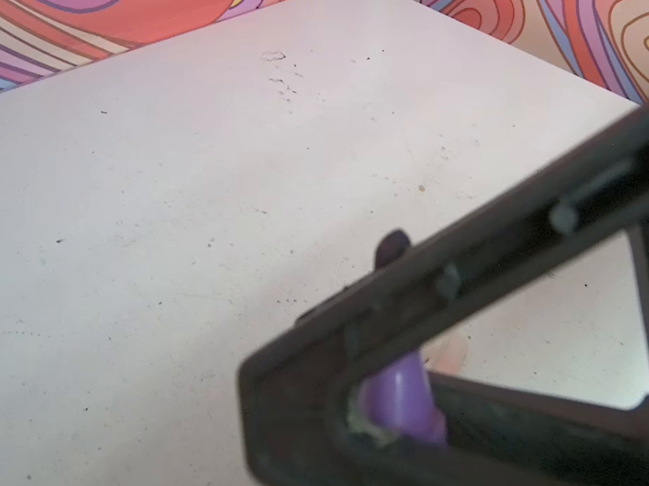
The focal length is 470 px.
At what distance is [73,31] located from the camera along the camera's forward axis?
1.901 ft

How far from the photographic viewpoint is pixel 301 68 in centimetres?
56.7

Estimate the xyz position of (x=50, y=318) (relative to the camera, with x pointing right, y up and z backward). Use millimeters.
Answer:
(-174, -43, -361)

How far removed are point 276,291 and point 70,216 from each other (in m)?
0.181

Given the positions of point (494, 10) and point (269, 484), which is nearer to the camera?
point (269, 484)

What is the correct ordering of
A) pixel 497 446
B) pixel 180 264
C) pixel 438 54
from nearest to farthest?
pixel 497 446 < pixel 180 264 < pixel 438 54

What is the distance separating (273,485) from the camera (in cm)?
6.5

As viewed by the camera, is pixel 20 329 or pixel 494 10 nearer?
pixel 20 329

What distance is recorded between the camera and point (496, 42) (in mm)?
605

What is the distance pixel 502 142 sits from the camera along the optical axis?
0.462 metres

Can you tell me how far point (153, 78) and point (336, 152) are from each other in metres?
0.235

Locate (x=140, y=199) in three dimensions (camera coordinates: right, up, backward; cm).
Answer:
(-14.7, 3.8, -43.2)

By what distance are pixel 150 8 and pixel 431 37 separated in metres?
0.361

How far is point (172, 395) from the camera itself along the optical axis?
0.320m

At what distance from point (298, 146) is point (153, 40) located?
301 millimetres

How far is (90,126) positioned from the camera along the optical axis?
49.8 cm

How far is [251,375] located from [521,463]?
42 millimetres

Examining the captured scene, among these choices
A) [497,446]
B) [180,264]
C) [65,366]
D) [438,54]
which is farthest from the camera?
[438,54]

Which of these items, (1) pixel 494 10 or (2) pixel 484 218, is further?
(1) pixel 494 10

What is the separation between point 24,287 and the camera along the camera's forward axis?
0.378m

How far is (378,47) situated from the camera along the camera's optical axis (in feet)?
1.971

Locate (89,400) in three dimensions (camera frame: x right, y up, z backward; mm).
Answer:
(-131, -83, -323)

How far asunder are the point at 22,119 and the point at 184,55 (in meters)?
0.174
